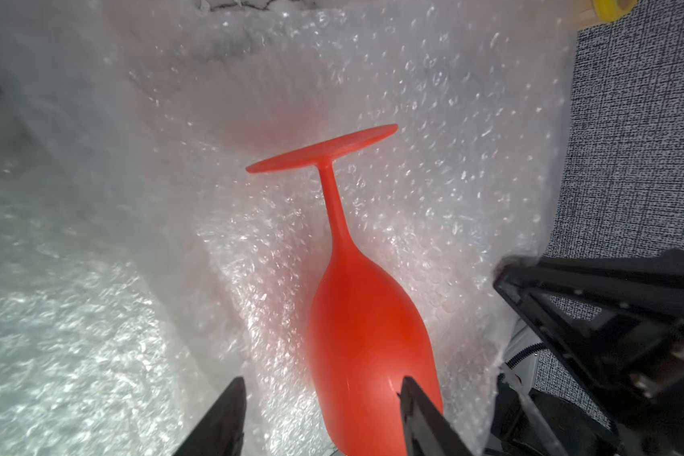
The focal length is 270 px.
The axial distance from the jaws to the bubble wrap @ (157, 93) is 9 cm.
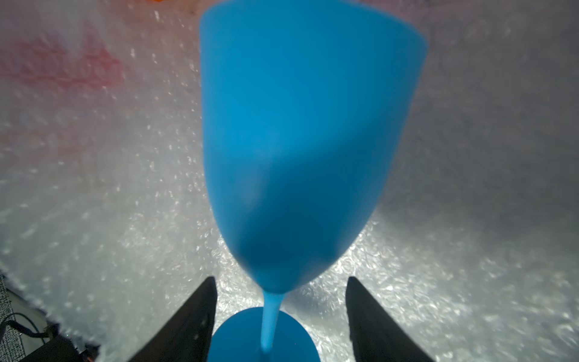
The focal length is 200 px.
The axial distance from the jaws to the bubble wrap @ (463, 253) is 2 cm.
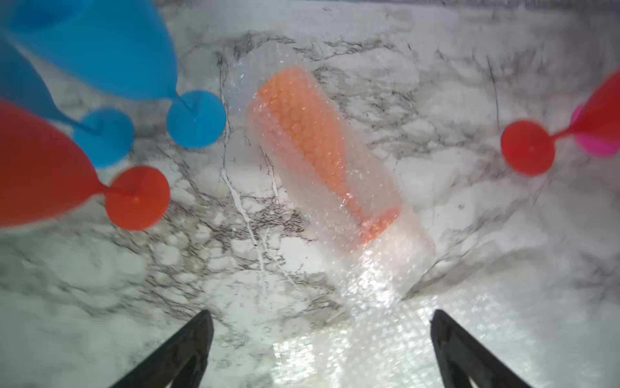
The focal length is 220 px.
The axial distance from the jaws to the bubble wrap @ (343, 193) is 11 cm.
